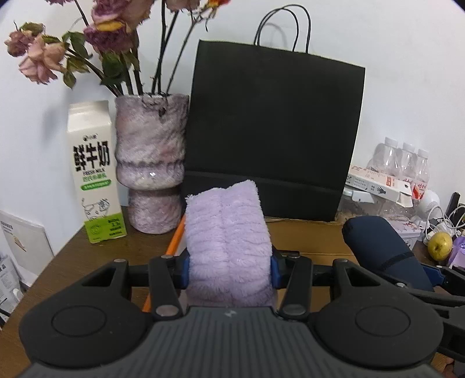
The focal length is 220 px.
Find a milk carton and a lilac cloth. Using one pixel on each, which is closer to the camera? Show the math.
Milk carton: pixel (92, 160), depth ≈ 27.6 cm
Lilac cloth: pixel (226, 234), depth ≈ 12.0 cm
Depths: 12.0 < 27.6
Closer to the camera: lilac cloth
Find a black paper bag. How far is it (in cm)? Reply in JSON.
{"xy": [273, 117], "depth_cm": 28.8}
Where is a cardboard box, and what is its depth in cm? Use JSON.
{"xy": [383, 185], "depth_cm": 30.1}
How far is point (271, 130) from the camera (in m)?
0.296
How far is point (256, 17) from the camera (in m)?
0.309
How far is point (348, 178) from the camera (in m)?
0.341
